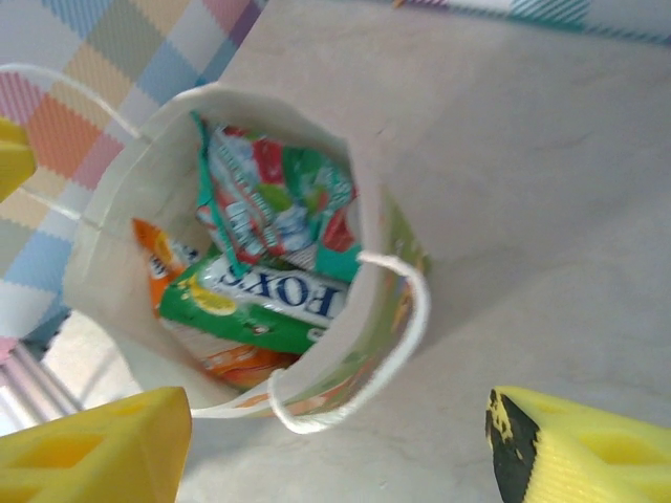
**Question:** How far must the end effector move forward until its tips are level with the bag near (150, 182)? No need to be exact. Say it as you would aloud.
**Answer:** twenty-three centimetres

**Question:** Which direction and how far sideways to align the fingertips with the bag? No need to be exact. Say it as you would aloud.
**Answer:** fourteen centimetres left

